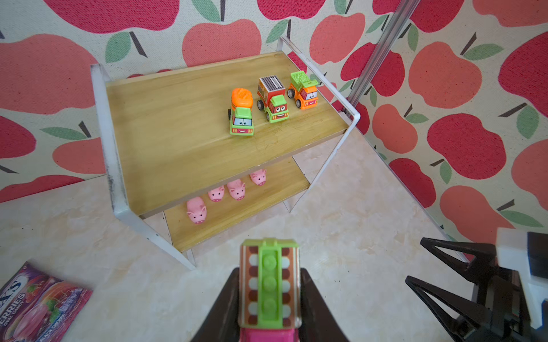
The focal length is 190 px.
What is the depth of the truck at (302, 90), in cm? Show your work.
True span ≈ 5.5 cm
Opposite edges: (302, 71), (302, 109)
Span in pixels = 109 − 71 = 38 px
Distance from the camera = focal length × true span ÷ span in pixels = 190 × 5.5 ÷ 38 = 27.5 cm
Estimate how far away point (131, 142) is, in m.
0.219
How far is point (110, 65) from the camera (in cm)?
37.0
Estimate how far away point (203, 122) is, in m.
0.250
